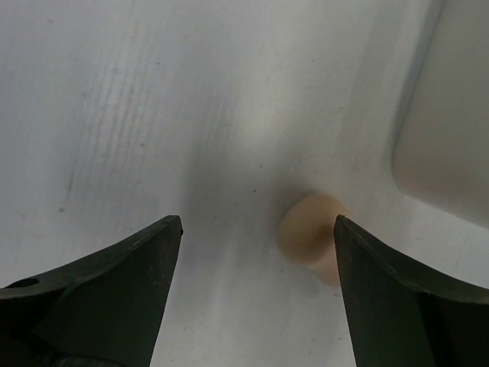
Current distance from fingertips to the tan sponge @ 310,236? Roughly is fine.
It's 3 centimetres.
